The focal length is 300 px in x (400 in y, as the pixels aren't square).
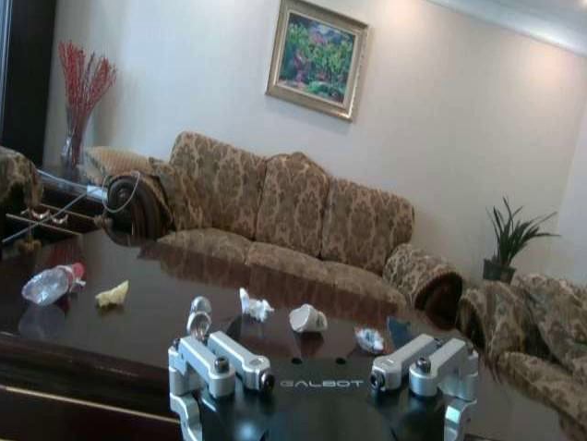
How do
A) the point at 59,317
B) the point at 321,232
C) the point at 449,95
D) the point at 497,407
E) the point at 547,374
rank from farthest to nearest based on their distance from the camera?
the point at 449,95 → the point at 321,232 → the point at 547,374 → the point at 497,407 → the point at 59,317

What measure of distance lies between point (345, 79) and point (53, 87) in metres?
2.549

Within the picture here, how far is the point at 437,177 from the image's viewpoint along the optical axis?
9.271 feet

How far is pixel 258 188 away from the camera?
2.454m

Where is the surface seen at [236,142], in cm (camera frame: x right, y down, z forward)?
(-51.0, -52.6, 271.1)

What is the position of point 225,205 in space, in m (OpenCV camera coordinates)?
(-0.536, -0.090, 2.383)

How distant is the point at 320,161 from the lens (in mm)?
2763

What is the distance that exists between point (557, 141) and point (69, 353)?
384.3 centimetres

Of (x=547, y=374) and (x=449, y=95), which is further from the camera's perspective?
(x=449, y=95)

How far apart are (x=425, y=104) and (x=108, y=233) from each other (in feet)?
8.681

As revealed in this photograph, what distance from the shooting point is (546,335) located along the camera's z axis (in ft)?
5.075

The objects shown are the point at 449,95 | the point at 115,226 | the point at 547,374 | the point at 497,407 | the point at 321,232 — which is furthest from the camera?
the point at 449,95

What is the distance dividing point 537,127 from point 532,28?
0.687 m

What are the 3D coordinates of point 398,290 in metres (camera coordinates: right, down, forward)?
(0.725, 0.362, 2.059)

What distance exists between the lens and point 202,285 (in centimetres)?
108.7

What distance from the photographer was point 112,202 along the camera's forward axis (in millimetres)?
1796

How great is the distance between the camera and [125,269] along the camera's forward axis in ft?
3.388

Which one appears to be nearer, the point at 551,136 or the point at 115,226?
the point at 115,226

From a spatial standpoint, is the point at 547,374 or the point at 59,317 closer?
the point at 59,317

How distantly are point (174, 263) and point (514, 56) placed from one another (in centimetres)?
326.1

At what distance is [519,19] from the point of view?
9.068 feet

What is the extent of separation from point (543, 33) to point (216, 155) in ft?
10.246

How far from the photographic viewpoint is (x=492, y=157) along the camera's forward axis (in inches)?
111.76
